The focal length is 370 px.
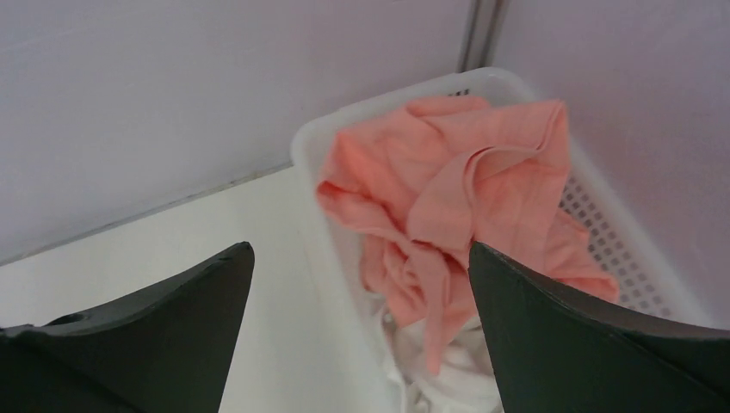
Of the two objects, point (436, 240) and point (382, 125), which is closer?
point (436, 240)

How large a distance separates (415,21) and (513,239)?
25.0 cm

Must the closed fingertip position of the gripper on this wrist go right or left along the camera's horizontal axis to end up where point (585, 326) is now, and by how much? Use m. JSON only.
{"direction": "right", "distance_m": 0.044}

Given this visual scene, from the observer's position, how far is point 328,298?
0.414 metres

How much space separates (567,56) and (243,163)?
1.240ft

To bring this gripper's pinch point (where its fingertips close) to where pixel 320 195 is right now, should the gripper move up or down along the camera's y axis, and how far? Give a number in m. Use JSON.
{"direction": "up", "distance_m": 0.029}

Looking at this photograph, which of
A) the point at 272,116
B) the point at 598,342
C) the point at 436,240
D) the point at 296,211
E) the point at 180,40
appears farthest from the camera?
the point at 296,211

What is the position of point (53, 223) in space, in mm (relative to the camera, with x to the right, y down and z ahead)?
(-375, 18, 446)

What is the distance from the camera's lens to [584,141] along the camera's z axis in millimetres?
351

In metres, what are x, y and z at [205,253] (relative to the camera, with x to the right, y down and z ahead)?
(-0.193, 0.055, 0.453)

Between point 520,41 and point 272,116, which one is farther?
point 272,116

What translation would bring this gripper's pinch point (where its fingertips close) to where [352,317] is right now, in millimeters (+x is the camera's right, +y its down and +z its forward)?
(-8, 72, 156)

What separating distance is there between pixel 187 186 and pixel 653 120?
0.490 meters

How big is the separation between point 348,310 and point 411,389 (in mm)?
79

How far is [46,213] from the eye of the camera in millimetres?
430

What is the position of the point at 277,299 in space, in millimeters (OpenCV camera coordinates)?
(-96, 103, 418)

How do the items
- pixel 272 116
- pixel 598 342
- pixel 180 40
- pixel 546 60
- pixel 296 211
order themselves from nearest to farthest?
pixel 598 342 < pixel 180 40 < pixel 546 60 < pixel 272 116 < pixel 296 211

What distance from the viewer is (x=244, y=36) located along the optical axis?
0.337m

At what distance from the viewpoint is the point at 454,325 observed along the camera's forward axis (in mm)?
283

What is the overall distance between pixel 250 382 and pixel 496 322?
1.104ft

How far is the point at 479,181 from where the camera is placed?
298 mm

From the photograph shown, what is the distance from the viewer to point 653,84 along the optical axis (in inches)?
10.45

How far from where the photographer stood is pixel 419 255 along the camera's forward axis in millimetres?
295

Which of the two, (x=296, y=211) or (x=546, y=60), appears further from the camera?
(x=296, y=211)

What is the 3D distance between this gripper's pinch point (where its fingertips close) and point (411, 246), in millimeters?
157

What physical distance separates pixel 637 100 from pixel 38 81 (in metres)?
0.479

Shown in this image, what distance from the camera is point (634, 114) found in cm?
28.8
